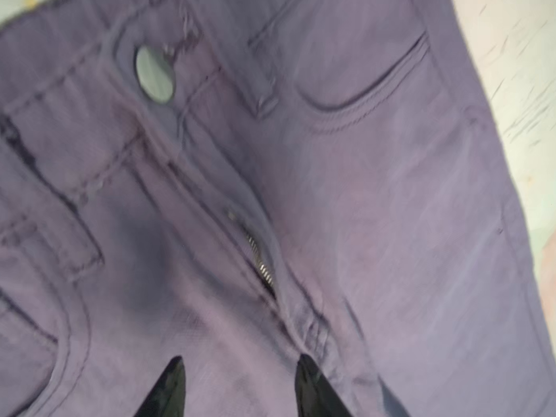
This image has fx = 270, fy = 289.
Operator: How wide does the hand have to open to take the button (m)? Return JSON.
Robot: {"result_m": 0.016}
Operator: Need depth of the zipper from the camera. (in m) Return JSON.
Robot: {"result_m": 0.140}
